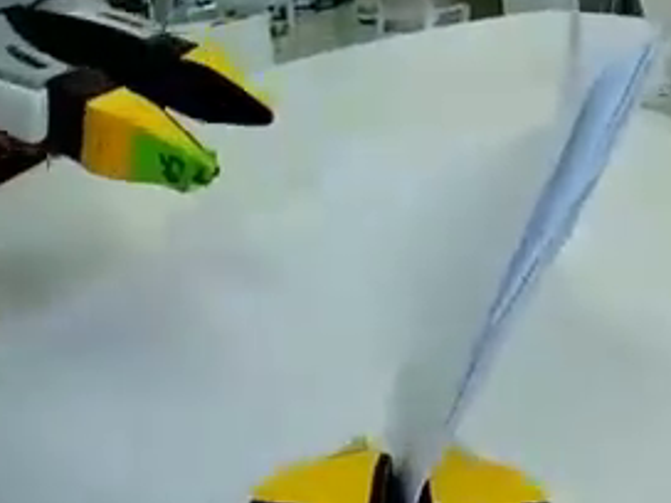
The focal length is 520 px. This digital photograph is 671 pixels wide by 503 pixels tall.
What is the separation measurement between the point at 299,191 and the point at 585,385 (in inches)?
7.66

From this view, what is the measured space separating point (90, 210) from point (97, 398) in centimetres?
19.7

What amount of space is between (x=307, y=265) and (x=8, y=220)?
10.73 inches

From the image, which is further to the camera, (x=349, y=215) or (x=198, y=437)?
(x=349, y=215)

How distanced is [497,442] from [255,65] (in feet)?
6.770

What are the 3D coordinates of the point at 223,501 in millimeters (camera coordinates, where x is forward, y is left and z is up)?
(123, 31, -65)

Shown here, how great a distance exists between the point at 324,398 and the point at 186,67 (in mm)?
154

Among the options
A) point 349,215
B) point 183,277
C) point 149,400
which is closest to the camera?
point 149,400

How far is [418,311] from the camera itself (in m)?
0.179

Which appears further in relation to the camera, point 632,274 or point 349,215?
point 349,215

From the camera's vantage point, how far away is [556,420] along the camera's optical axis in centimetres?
12.7

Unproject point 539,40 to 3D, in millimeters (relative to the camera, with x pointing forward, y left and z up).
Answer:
(631, -275, 290)

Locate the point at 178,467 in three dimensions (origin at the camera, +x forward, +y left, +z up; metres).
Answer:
(0.135, 0.046, -0.061)

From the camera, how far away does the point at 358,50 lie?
2.320ft

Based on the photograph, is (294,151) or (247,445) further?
(294,151)

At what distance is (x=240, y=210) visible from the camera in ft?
0.925

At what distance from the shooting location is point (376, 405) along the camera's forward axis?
145mm

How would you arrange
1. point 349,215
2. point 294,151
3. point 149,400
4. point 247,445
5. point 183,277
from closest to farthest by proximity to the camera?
point 247,445
point 149,400
point 183,277
point 349,215
point 294,151

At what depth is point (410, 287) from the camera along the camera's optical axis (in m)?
0.194

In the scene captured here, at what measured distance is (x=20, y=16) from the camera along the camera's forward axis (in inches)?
7.63

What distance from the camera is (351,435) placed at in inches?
5.39

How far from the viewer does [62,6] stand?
21.0 centimetres

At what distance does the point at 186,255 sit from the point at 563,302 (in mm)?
171
